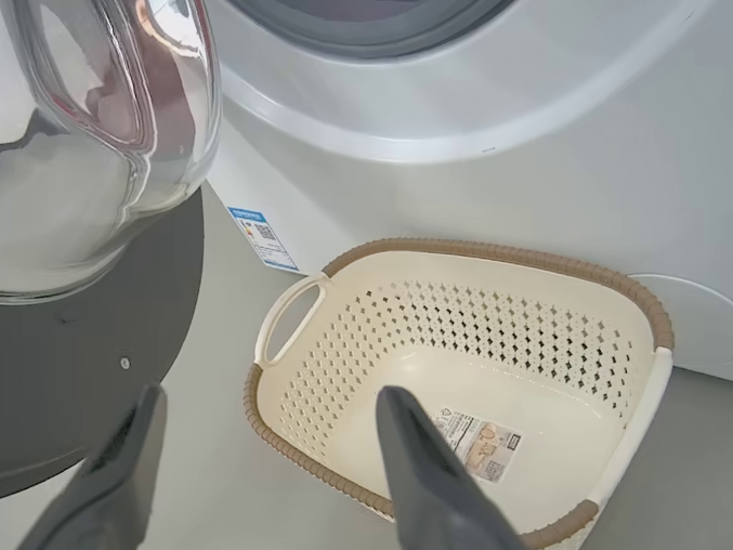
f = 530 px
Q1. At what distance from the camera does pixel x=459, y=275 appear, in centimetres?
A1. roughly 50.1 cm

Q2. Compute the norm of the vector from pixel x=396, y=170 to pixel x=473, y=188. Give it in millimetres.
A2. roughly 65 mm

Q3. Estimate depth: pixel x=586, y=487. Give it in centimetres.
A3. roughly 44.8 cm

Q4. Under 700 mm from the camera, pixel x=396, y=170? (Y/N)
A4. Y

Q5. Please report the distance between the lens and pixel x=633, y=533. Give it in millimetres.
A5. roughly 423 mm

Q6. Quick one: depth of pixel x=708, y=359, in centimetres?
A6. roughly 44.8 cm

